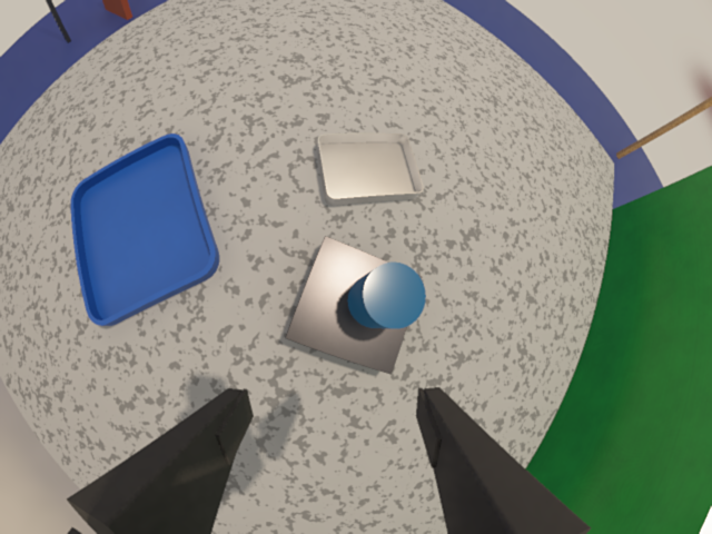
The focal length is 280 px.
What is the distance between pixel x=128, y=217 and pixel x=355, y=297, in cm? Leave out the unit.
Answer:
27
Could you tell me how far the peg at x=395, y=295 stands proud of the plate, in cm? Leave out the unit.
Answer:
5
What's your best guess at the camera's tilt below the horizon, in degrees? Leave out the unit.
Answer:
73
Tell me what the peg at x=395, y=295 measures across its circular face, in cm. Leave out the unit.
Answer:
5
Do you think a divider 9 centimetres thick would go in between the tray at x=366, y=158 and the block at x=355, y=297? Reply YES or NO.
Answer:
NO
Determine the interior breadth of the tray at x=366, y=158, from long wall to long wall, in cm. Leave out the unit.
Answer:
8
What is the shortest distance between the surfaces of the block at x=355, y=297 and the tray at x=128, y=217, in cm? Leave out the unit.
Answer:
9
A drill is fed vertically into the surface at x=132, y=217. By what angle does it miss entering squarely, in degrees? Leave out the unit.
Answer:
0
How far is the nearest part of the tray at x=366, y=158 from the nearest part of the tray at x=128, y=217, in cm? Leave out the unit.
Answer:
12
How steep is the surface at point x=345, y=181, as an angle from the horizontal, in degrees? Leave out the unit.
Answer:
0
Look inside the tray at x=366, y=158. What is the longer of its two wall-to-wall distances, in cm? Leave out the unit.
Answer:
11
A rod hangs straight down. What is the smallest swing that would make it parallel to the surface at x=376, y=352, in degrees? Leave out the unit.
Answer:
90
